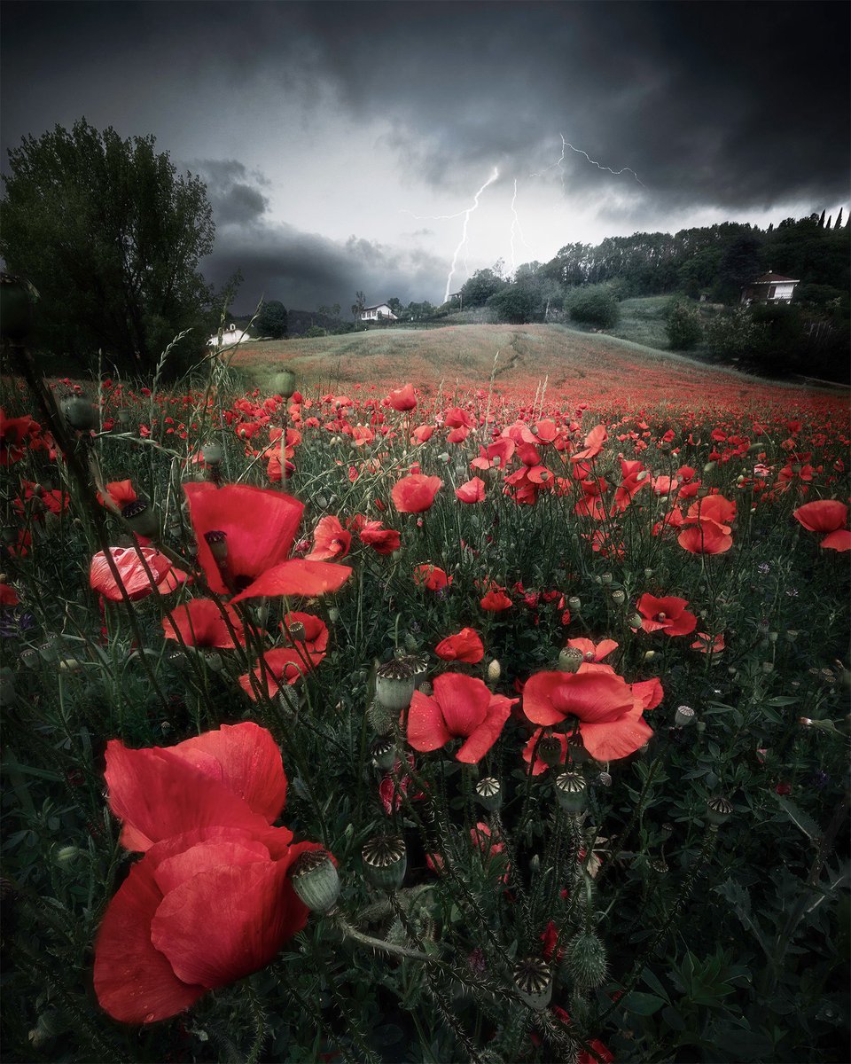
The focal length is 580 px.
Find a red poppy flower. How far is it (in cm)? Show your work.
Pixel: (195, 872)
Endpoints: (160, 1018), (233, 727)
Apparent size = sqrt((233 - 160)^2 + (1018 - 727)^2) = 300 px
Real size: about 7.9 cm
Depth = focal length * real size / apparent size = 580 * 7.9 / 300 = 15.3 cm
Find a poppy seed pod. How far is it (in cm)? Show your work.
Pixel: (315, 880)
Endpoints: (308, 850), (324, 911)
Apparent size = sqrt((324 - 308)^2 + (911 - 850)^2) = 63 px
Real size: about 1.8 cm
Depth = focal length * real size / apparent size = 580 * 1.8 / 63 = 16.6 cm
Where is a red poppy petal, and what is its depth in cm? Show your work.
Pixel: (137, 957)
Endpoints: (131, 869), (145, 1022)
Apparent size = sqrt((145 - 131)^2 + (1022 - 869)^2) = 154 px
Real size: about 4.0 cm
Depth = focal length * real size / apparent size = 580 * 4.0 / 154 = 15.1 cm
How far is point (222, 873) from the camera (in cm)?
14.1
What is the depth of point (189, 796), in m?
0.154
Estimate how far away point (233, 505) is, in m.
0.193
